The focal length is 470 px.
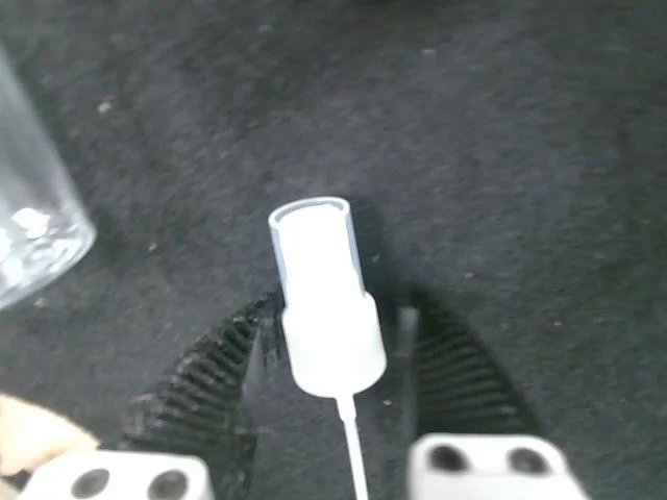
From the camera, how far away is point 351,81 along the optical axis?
10.2 cm

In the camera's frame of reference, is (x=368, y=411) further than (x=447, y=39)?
Yes

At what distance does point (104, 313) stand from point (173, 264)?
2.7cm

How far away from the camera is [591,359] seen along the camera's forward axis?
0.439ft

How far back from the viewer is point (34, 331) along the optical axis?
13.7cm

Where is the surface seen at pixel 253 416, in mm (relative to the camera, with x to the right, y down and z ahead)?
(-16, 38, 105)

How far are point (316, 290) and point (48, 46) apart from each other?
77 millimetres

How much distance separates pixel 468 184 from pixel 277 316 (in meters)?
0.058

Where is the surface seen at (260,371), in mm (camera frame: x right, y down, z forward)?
(-16, 30, 111)

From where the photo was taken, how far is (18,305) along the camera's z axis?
0.133 m

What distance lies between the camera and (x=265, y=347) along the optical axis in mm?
116

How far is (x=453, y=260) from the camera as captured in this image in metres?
0.121

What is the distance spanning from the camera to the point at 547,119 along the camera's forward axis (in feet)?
0.341

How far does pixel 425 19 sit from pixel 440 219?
45 millimetres

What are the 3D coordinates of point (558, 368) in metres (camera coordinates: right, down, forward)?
(0.066, 0.035, 0.136)

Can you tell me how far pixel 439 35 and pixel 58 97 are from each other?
8.3 cm

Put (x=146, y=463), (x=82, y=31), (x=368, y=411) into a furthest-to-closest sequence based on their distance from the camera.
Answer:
(x=368, y=411) → (x=82, y=31) → (x=146, y=463)

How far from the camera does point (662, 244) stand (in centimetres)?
11.7

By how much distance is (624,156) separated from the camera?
10.7cm

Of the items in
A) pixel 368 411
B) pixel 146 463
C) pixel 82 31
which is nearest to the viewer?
pixel 146 463

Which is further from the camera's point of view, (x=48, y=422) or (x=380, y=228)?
(x=48, y=422)

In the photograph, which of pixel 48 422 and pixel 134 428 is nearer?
pixel 134 428

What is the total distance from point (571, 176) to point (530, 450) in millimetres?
63
